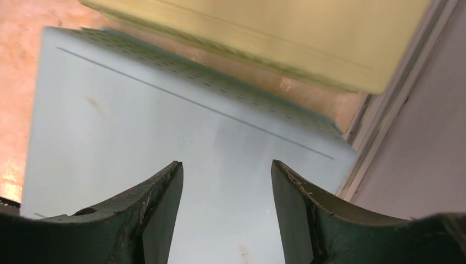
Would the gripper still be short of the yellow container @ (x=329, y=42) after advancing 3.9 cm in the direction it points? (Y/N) Y
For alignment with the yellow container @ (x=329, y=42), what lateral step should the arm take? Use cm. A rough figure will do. right 7 cm
